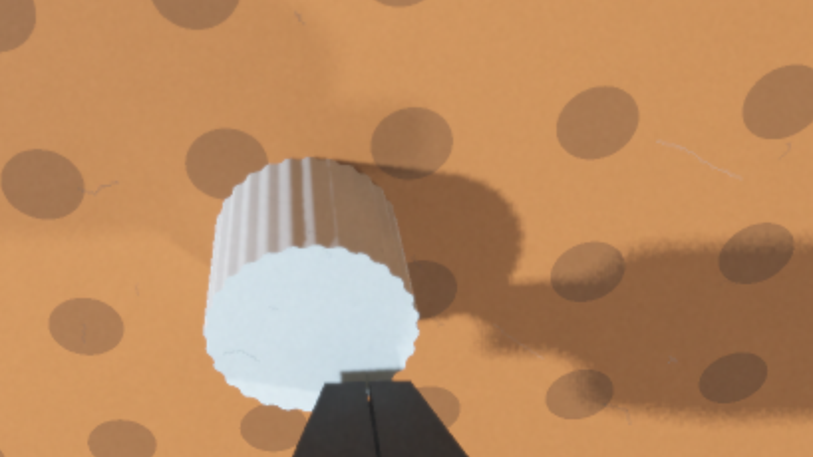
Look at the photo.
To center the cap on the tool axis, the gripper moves 0.9 centimetres to the left and 2.0 centimetres up.
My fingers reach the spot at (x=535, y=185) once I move 3.3 centimetres to the right, 2.1 centimetres up and 2.9 centimetres forward.
